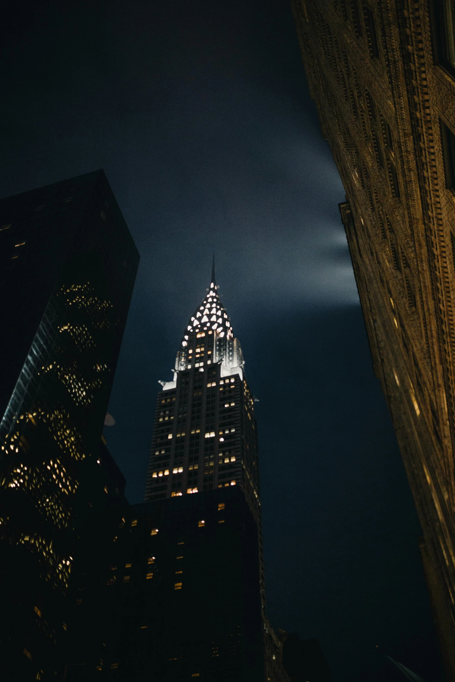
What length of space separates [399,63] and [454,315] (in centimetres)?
922

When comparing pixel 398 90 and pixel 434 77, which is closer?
pixel 434 77

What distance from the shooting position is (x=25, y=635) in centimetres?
7731

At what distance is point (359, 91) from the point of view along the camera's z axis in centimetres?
3045

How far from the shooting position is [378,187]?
102 ft

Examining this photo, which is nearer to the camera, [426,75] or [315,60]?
[426,75]

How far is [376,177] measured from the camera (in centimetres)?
3050

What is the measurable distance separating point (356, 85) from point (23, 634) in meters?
84.2

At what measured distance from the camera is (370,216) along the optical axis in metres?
41.2

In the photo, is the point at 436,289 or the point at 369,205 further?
the point at 369,205

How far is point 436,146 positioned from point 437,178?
101 cm

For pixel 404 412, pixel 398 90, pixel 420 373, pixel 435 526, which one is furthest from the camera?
pixel 404 412

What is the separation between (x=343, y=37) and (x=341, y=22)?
1.04 meters

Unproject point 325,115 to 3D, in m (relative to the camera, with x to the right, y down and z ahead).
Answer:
(12.08, -27.64, 62.97)

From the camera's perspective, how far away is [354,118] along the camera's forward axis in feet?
115

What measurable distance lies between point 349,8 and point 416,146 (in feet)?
52.1

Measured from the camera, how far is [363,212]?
151 ft

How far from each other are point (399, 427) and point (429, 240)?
6099 centimetres

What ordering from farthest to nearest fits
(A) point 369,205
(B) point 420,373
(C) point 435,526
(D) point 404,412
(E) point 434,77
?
(D) point 404,412 → (C) point 435,526 → (A) point 369,205 → (B) point 420,373 → (E) point 434,77

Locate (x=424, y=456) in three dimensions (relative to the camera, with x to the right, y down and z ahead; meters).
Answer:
(17.58, 10.31, 45.81)

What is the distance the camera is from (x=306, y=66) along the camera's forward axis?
2955 inches

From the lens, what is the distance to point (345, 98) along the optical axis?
38.6 meters

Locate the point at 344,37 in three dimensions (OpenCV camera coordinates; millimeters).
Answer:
(7232, -18780, 31703)
